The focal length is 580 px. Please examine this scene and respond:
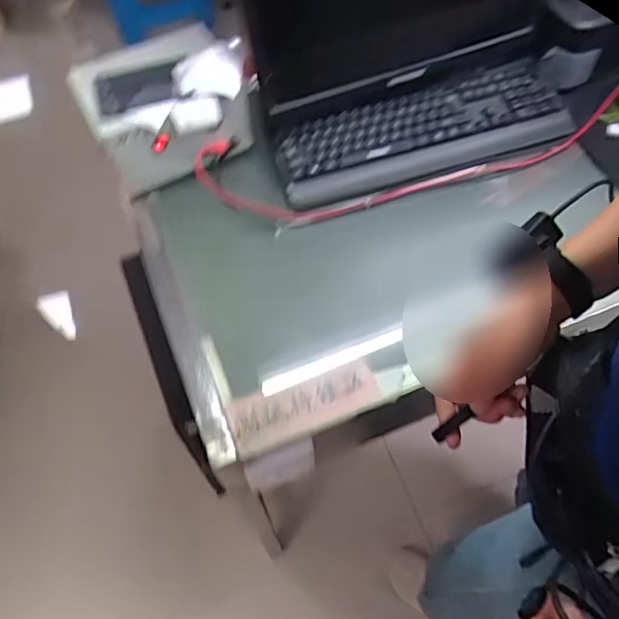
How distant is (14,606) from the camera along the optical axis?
1374mm

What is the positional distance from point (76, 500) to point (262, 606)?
585 mm

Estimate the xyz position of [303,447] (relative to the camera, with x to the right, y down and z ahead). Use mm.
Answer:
(-7, 162, 678)

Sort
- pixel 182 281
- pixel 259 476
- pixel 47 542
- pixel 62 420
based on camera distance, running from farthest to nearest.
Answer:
pixel 62 420 → pixel 47 542 → pixel 182 281 → pixel 259 476

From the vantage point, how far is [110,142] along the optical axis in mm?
759

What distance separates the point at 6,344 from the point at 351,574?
1.065 meters

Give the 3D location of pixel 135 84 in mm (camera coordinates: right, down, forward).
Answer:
(-236, -305, 784)

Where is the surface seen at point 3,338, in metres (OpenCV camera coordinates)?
(-0.813, 0.077, 1.539)

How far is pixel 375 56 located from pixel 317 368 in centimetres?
75.6

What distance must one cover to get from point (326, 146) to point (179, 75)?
8.70 inches

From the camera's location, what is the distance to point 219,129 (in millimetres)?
808

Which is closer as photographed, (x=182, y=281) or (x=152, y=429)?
(x=182, y=281)

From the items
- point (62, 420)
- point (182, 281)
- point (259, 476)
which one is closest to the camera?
point (259, 476)

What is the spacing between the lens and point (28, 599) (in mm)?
1382

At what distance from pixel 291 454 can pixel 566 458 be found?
30.5 cm

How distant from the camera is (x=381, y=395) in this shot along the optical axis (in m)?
0.672

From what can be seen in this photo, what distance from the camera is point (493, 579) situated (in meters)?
0.674

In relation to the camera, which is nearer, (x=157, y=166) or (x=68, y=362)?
(x=157, y=166)

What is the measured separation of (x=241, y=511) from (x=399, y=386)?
0.840 metres

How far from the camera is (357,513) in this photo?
1347 mm

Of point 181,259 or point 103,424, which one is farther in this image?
point 103,424

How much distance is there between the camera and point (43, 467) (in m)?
1.561

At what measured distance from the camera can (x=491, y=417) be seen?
1.614 feet
